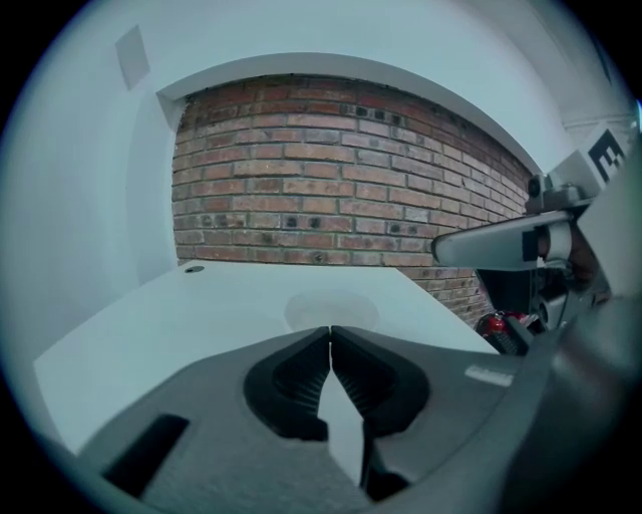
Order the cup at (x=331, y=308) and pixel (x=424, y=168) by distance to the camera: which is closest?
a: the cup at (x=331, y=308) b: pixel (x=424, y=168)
a
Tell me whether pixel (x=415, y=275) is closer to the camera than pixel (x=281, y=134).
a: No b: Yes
a
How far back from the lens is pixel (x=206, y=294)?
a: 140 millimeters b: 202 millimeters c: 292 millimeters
c
